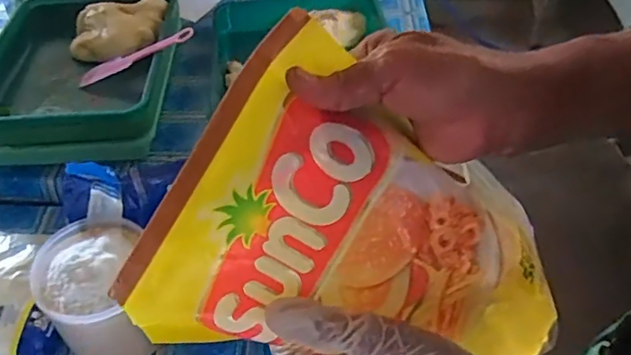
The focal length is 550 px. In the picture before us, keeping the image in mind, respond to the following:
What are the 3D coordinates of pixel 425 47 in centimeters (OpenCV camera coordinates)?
(5.4, -6.6, 30.2)

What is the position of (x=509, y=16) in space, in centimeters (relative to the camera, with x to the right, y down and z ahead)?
(71.5, -60.4, 230.2)

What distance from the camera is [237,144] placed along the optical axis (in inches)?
12.26

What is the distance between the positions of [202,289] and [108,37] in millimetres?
620

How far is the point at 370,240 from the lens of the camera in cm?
33.9

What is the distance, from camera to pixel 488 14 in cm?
230.4

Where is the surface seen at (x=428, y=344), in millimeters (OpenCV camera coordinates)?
(62, 94, 322)

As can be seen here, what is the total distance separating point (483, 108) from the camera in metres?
0.30

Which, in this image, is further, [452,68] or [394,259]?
[394,259]

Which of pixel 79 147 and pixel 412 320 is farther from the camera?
pixel 79 147

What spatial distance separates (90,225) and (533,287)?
1.351 feet

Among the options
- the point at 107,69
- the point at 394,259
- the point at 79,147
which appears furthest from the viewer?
the point at 107,69

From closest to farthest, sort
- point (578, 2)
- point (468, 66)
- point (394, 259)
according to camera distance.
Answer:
1. point (468, 66)
2. point (394, 259)
3. point (578, 2)

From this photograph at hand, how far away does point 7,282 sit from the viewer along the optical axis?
0.57 meters

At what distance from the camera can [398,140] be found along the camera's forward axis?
0.33 m

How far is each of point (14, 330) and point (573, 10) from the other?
2017 millimetres

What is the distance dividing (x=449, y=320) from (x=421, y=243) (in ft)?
0.19

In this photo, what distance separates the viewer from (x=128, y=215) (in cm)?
55.3

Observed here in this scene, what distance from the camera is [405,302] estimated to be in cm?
35.5

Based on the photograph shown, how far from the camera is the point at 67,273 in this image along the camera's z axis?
1.625 ft

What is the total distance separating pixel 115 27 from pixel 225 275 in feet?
2.08

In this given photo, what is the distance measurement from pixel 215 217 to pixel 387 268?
11.3 centimetres

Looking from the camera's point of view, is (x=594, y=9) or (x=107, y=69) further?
(x=594, y=9)
